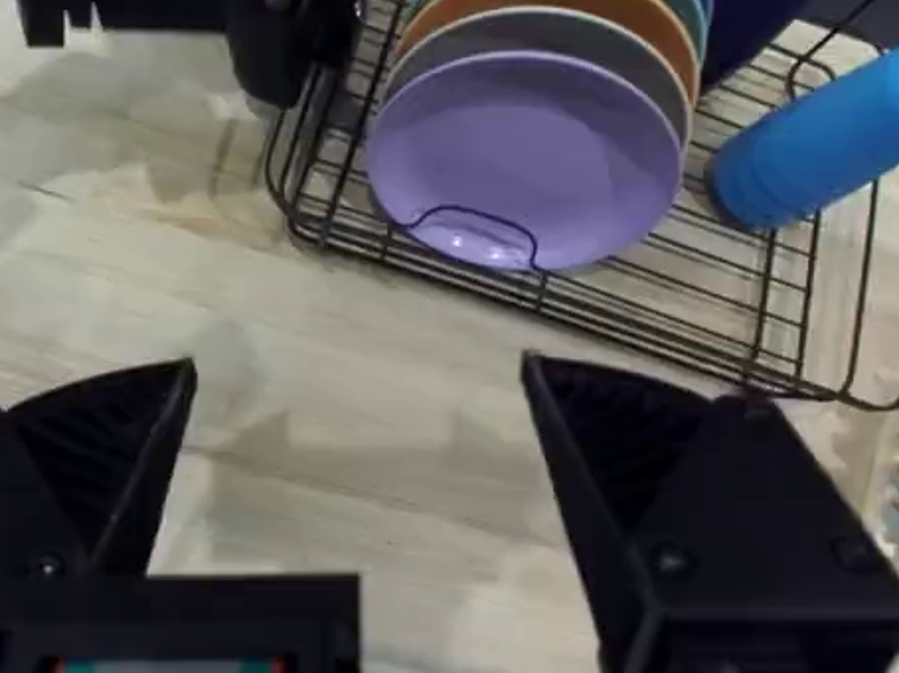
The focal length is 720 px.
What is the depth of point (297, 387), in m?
0.457
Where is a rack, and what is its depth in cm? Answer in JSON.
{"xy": [637, 300], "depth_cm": 50.9}
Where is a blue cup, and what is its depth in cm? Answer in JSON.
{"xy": [842, 131], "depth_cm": 42.1}
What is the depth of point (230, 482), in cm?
43.9
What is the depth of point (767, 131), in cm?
46.8
